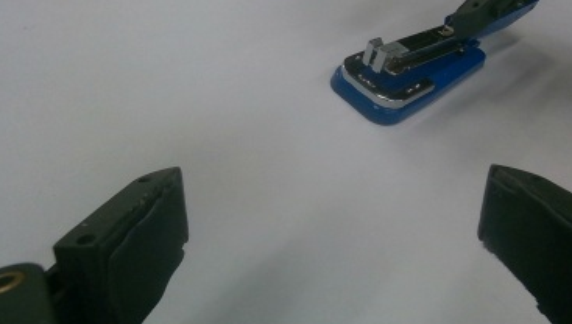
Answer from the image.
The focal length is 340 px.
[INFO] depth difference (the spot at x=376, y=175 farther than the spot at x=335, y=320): 5 centimetres
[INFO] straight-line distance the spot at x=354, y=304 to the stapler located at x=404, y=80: 15 centimetres
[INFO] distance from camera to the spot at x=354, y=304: 14 centimetres
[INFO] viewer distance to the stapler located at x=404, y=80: 22 centimetres
